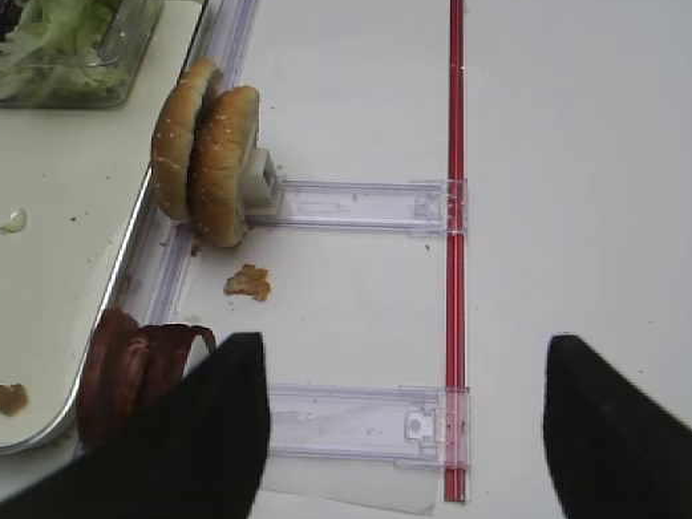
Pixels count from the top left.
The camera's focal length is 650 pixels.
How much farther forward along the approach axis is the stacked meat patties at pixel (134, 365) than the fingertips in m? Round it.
0.14 meters
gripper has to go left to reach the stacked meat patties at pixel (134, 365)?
yes
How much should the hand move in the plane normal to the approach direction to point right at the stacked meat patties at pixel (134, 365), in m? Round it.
left by 0.12 meters, down by 0.09 meters
